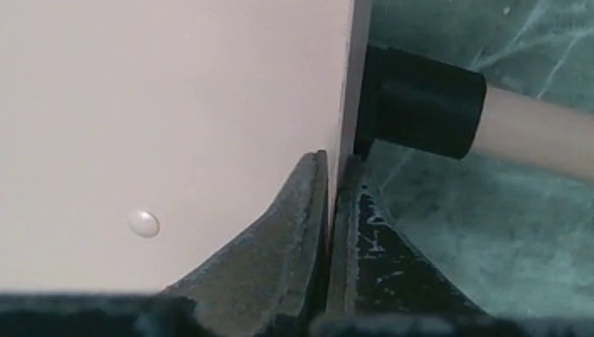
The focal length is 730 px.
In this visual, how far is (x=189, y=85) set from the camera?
0.155 metres

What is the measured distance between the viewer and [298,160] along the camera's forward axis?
0.501 ft

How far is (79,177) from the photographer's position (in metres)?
0.176

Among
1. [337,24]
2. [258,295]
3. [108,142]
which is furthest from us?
[108,142]

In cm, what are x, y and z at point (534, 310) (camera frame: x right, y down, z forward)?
(9.8, 5.9, 29.9)

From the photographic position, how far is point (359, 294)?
8.2 centimetres

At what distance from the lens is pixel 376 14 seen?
284mm

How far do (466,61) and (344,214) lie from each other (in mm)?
190

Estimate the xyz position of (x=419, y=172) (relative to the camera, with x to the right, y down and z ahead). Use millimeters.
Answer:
(50, 1, 293)

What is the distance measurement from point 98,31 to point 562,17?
192 millimetres

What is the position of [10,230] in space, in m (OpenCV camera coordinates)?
(-0.070, 0.015, 0.190)

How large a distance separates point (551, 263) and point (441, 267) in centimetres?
4.5

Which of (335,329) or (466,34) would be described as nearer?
(335,329)

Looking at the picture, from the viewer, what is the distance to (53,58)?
16.4cm

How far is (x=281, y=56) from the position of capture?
14.5 centimetres

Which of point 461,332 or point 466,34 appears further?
point 466,34

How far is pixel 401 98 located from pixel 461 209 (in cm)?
12.3

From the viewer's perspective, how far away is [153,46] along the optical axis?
154 mm

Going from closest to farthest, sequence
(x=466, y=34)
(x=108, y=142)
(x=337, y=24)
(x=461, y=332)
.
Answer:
(x=461, y=332) < (x=337, y=24) < (x=108, y=142) < (x=466, y=34)

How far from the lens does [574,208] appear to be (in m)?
0.290

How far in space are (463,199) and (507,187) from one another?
1.8 cm

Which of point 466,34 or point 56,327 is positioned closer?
point 56,327

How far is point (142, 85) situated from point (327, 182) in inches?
2.11
